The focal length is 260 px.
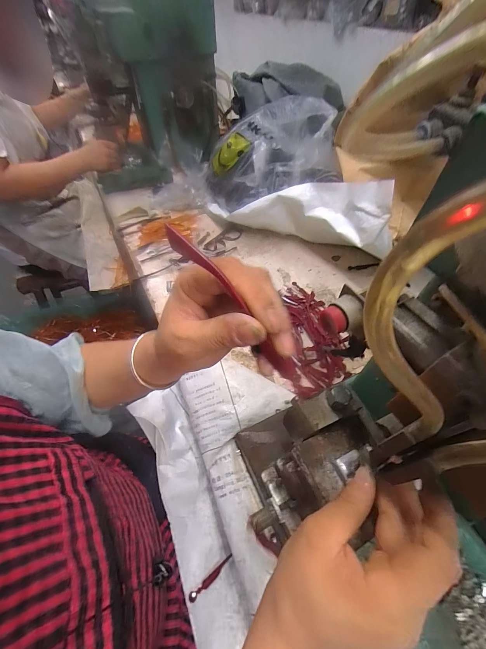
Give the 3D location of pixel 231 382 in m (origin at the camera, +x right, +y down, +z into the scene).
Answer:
(-0.019, 0.097, 0.438)

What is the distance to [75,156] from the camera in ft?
2.624

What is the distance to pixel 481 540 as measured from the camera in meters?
0.286

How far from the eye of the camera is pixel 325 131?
673mm

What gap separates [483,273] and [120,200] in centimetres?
92.6

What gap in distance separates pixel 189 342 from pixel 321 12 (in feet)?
3.815

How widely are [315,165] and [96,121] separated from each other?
112.3 cm

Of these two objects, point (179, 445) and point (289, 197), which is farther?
point (289, 197)

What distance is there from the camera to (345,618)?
146 mm

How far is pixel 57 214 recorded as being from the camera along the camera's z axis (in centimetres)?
88.3

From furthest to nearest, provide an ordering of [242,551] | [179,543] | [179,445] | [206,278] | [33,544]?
[179,445], [179,543], [242,551], [33,544], [206,278]

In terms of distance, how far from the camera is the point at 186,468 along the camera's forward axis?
0.432 metres

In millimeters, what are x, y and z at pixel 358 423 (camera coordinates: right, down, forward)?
(110, 95, 252)

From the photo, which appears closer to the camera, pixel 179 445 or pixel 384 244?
pixel 179 445

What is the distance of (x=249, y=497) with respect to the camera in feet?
1.190

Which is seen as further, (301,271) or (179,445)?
(301,271)

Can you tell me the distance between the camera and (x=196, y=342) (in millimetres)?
162

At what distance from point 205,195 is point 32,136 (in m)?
0.610

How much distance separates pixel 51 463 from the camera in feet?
0.744

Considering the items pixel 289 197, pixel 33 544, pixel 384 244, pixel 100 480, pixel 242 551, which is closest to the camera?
pixel 33 544

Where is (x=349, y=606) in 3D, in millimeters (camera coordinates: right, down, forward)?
(59, 156, 146)

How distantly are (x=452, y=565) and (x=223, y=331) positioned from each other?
0.564 feet

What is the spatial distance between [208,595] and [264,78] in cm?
115.3
